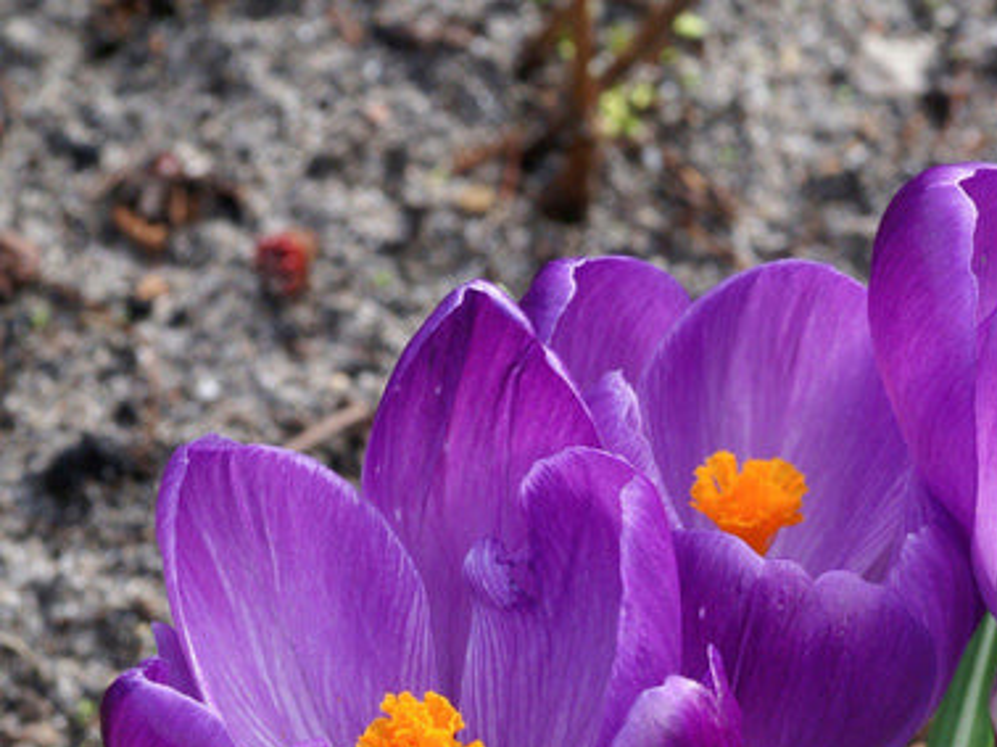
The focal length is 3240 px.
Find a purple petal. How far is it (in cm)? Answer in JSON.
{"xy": [465, 442], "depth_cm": 32.6}
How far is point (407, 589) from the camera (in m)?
0.33
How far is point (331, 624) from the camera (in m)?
0.32
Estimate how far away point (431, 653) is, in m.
0.33
